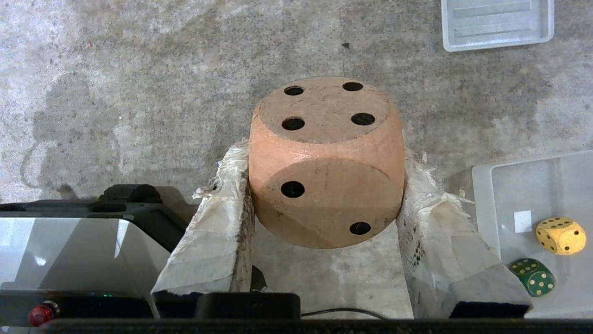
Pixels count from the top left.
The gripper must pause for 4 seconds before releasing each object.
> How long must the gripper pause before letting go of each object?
4 seconds
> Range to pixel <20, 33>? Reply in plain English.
Its depth is about 58.7 centimetres.
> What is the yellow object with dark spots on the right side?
It is a yellow die.
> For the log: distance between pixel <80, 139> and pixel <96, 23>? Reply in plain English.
It's about 23.0 centimetres.
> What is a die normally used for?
It is rolled to get a random number, usually in a game.
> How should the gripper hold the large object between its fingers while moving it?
Firmly and evenly on opposite sides.
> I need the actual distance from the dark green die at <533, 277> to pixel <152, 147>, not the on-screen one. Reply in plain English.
It comes to 74.8 centimetres.
